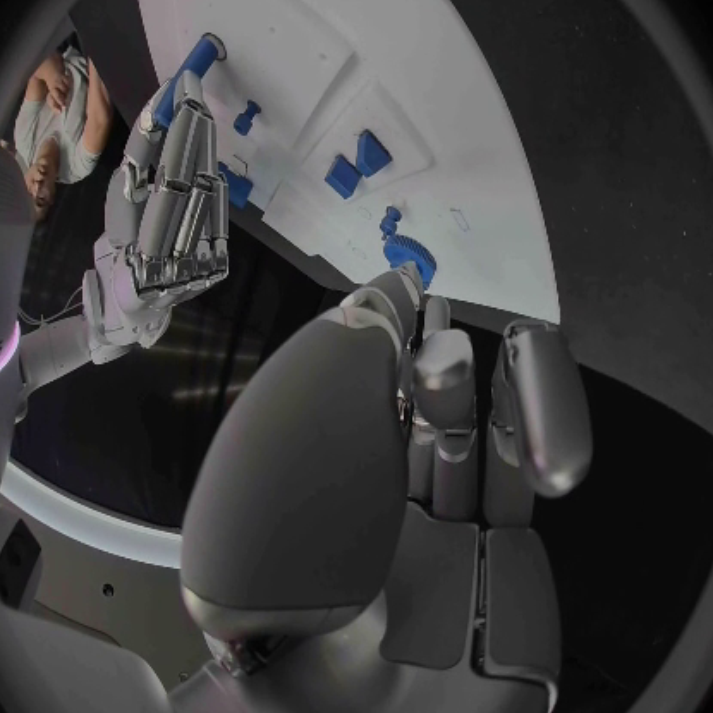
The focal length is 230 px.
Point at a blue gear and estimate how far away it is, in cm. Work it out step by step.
Pixel: (397, 249)
Edge pixels: (384, 242), (433, 271)
Span in the image = sqrt((433 - 384)**2 + (271 - 242)**2) = 57 px
Real span ~ 5.6 cm
Depth = focal length * real span / span in the image = 230 * 5.6 / 57 = 22.6 cm
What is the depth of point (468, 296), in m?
0.246
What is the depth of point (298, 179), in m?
0.218
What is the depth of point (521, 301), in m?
0.185
